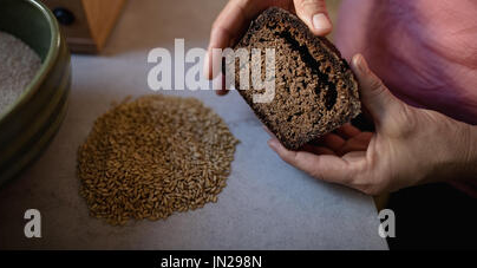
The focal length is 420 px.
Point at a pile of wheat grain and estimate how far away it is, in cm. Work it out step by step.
Position in the image: (155, 158)
Edge pixels: (80, 182), (232, 135)
Span in pixels = √((232 − 80)² + (182 − 135)²) = 159 px
Physical span ≈ 16.7 cm
Distance from the camera = focal length × physical span ÷ span in pixels = 420 × 16.7 ÷ 159 = 44.1 cm
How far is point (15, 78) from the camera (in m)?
0.41
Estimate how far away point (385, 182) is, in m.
0.40
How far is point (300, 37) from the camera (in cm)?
37.6
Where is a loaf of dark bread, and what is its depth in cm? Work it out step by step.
Position in the image: (300, 80)
Edge pixels: (267, 10), (326, 132)
Span in pixels = √((326 − 267)² + (132 − 10)²) = 136 px
Physical span ≈ 12.6 cm
Distance from the camera = focal length × physical span ÷ span in pixels = 420 × 12.6 ÷ 136 = 38.9 cm
